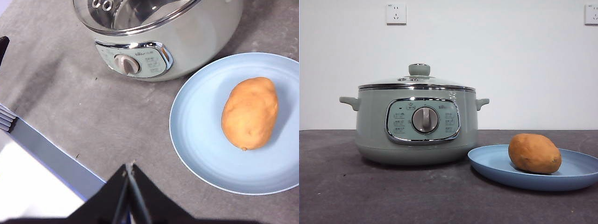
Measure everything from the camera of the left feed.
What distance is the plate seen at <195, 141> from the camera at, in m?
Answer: ~0.359 m
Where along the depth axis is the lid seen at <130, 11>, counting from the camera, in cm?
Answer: ~47.6 cm
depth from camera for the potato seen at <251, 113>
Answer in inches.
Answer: ~11.4 in
